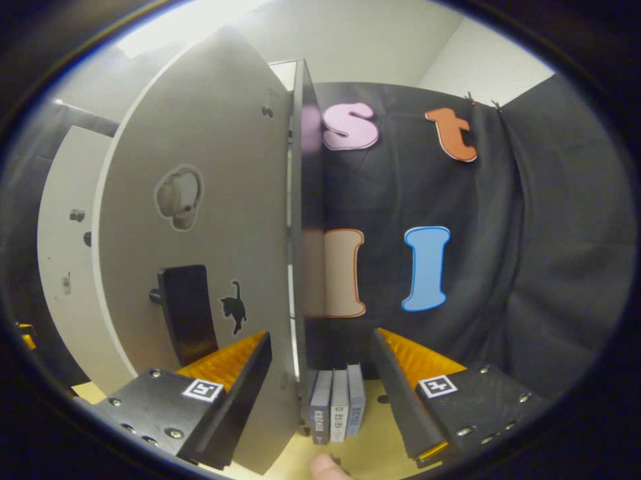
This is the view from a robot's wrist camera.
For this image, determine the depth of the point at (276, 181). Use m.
About 0.287 m
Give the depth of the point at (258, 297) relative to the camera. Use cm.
About 23.4 cm
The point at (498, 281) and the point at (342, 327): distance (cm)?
About 61.5 cm
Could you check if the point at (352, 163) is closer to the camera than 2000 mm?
Yes
